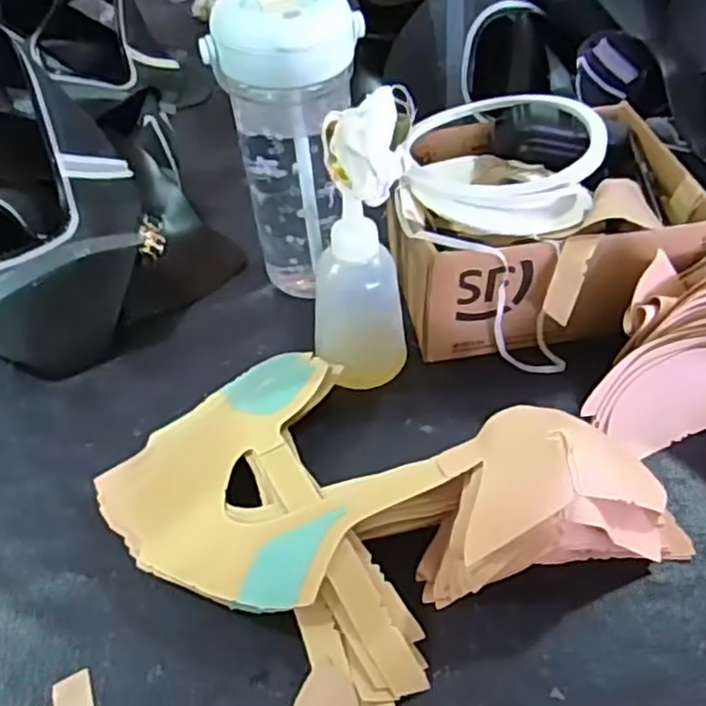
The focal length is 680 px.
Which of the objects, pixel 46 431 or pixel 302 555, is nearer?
pixel 302 555

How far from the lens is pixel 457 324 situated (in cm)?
48.3

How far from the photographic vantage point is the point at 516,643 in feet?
1.180

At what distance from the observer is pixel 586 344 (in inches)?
19.88

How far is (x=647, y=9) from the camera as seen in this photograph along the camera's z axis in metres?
0.656

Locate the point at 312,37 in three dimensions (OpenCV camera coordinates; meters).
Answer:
(-0.023, -0.185, 0.424)

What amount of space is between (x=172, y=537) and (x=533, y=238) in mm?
293

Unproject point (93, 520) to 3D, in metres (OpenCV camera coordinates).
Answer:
(-0.164, 0.107, 0.431)

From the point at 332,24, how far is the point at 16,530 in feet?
1.216

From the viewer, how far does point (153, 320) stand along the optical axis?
1.814 ft

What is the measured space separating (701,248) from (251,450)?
0.333 metres

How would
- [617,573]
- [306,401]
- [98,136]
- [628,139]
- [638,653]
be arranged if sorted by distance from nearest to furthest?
[638,653] < [617,573] < [306,401] < [628,139] < [98,136]

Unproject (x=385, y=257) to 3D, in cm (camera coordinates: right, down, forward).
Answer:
(2.2, -6.2, 45.3)

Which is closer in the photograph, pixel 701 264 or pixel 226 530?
pixel 226 530

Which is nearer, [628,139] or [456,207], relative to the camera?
[456,207]

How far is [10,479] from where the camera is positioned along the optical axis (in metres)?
0.459

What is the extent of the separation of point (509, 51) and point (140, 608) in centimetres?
58.2

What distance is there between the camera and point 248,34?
424mm

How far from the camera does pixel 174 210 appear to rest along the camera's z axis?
643mm

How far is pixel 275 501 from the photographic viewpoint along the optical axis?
0.390m

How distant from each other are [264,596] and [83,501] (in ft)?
0.511

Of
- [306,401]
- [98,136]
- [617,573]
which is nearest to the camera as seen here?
[617,573]

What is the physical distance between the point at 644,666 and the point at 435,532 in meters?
0.136
